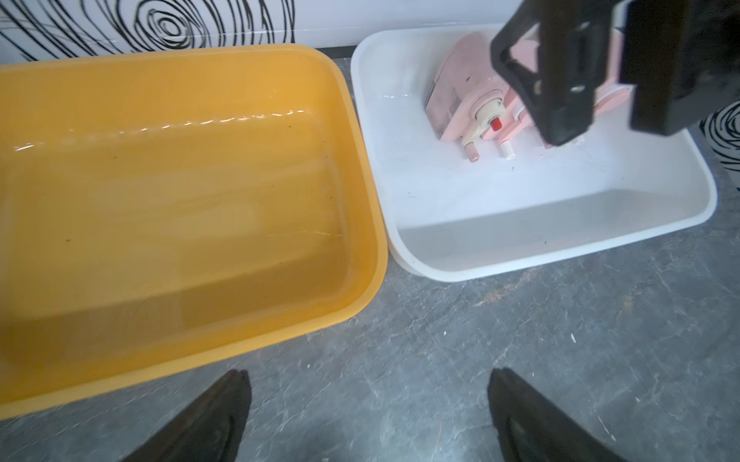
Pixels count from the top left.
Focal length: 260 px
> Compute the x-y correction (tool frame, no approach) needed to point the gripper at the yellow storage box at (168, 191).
The sideways and vertical offset from the gripper's axis to the yellow storage box at (168, 191) is 0.20 metres to the left and 0.00 metres up.
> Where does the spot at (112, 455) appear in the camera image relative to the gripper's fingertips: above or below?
In the camera image, the spot at (112, 455) is below the gripper's fingertips.
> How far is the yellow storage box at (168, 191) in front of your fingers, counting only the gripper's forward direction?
The approach depth from the fingertips to the yellow storage box at (168, 191) is about 0.19 metres.
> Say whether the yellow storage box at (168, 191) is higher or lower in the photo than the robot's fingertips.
The yellow storage box at (168, 191) is higher in the photo.
